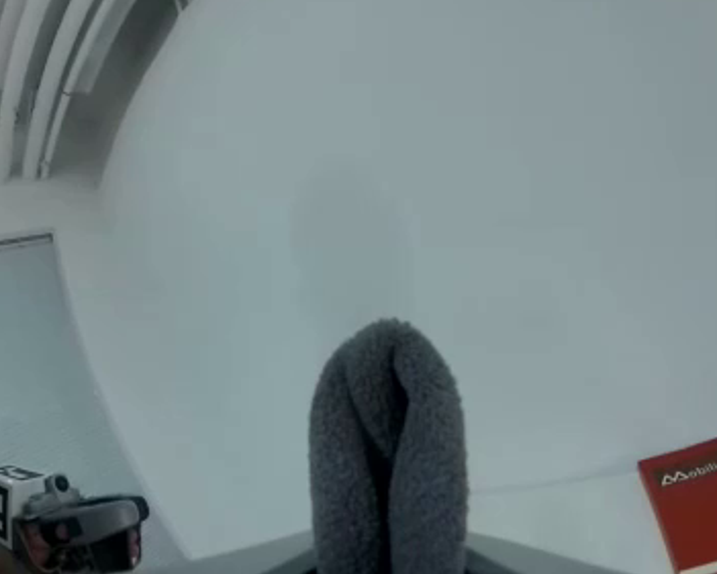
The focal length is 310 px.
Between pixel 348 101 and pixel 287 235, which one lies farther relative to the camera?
pixel 287 235

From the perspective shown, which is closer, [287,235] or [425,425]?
[425,425]

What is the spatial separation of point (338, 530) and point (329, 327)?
0.66 metres

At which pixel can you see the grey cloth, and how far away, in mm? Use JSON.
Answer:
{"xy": [389, 450], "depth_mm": 64}

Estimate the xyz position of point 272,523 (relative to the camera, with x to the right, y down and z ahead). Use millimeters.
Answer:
(-306, 756, 802)

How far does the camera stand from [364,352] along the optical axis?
73 millimetres

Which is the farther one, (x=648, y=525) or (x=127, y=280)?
(x=127, y=280)

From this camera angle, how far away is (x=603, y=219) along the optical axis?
1.365 feet

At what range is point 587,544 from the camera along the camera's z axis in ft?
0.91

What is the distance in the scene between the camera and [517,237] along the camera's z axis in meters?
0.49

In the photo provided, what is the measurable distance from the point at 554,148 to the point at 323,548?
0.59m

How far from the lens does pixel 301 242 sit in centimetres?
73.7

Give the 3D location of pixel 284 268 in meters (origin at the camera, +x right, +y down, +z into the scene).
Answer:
(-0.179, -0.048, 0.764)

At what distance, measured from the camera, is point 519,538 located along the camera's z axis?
0.36 metres

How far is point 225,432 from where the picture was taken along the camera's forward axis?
901 millimetres

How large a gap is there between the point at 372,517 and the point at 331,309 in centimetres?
65.2

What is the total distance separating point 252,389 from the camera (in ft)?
2.71

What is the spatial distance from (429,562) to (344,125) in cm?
73.9
